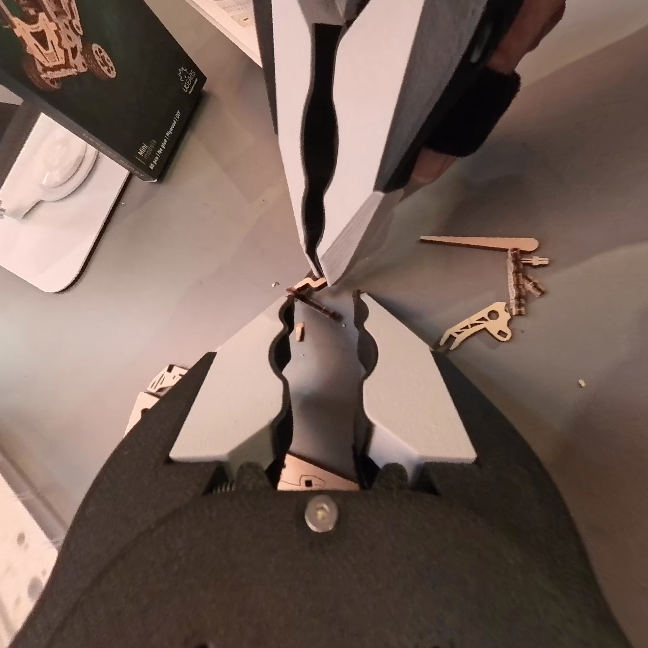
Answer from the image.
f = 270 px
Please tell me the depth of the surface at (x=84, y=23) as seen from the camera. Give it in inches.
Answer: That's 6.2 inches.
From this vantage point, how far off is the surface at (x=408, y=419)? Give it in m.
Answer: It's roughly 0.070 metres from the lens.
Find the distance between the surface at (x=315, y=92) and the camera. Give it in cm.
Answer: The depth is 9.1 centimetres.
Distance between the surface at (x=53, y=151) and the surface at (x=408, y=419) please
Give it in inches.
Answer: Best guess: 14.6 inches.
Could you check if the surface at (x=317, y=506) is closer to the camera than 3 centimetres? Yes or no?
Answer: No
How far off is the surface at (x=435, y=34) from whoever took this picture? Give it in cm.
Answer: Somewhere near 5.8 centimetres.
